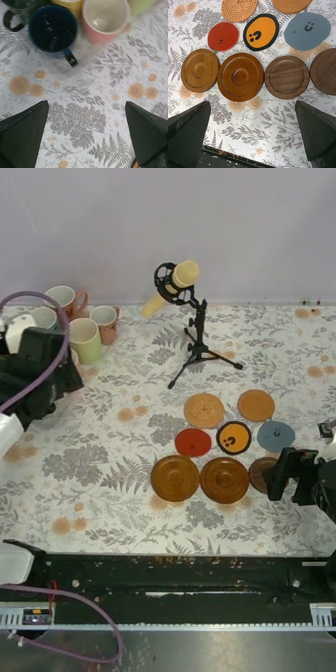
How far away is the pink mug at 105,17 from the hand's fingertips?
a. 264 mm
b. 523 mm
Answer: a
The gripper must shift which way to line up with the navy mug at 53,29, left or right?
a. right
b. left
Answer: b
